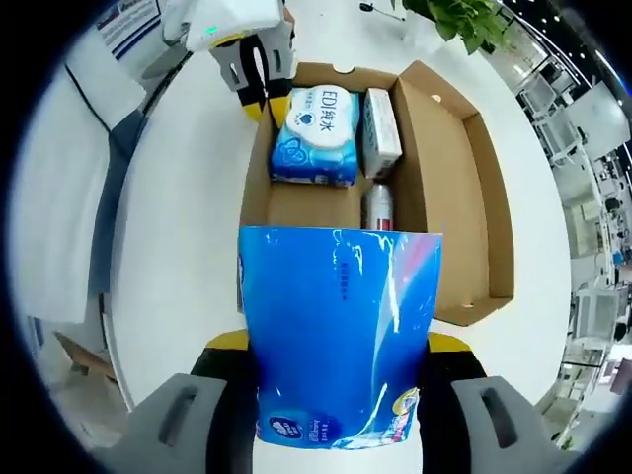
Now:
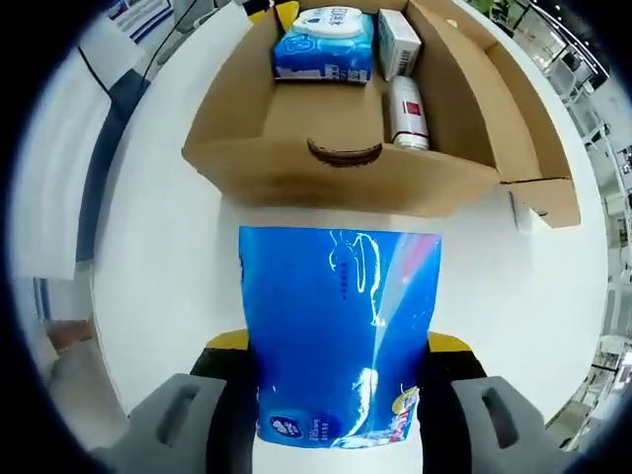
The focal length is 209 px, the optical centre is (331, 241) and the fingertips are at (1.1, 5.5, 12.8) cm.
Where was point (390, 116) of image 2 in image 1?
[366, 224]
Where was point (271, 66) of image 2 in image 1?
[267, 169]
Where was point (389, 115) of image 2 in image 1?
[366, 223]
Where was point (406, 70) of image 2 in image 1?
[385, 172]
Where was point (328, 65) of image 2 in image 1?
[318, 175]
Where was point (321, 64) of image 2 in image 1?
[312, 175]
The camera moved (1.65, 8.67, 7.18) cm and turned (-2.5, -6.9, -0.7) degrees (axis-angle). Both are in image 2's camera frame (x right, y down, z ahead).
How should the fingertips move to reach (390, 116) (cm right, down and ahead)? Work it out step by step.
In image 1: (366, 224)
Lens distortion: too large to triangulate
Depth ≈ 16.0 cm
Right of the camera ≈ 5.4 cm
Down from the camera ≈ -11.4 cm
From the fingertips = (right, down, depth) - fingertips = (5.4, -11.4, 16.0) - (1.1, 5.5, 12.8) = (4.3, -16.9, 3.2) cm
Would closing now pinch that exact spot? no
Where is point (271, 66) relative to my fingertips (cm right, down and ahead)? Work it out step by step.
In image 1: (267, 169)
Lens distortion: too large to triangulate
Depth ≈ 14.6 cm
Right of the camera ≈ -5.9 cm
Down from the camera ≈ -17.3 cm
From the fingertips = (right, down, depth) - fingertips = (-5.9, -17.3, 14.6) - (1.1, 5.5, 12.8) = (-7.0, -22.8, 1.8) cm
Would closing now pinch that exact spot? no
